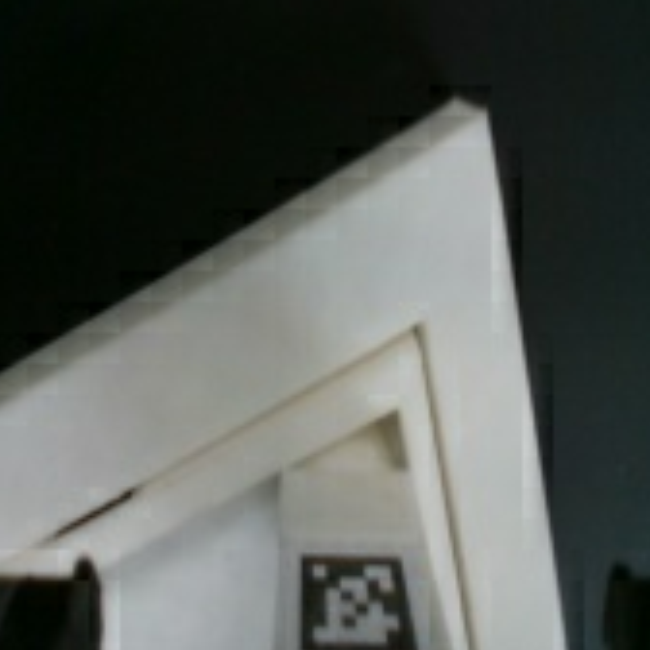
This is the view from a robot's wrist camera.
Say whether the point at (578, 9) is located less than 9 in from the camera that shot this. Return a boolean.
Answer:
true
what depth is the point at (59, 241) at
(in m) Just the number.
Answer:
0.160
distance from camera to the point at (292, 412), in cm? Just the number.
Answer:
13.9
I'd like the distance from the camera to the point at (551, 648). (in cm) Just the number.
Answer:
15.1
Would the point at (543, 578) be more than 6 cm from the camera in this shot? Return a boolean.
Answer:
true
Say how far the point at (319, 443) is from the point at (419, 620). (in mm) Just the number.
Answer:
38
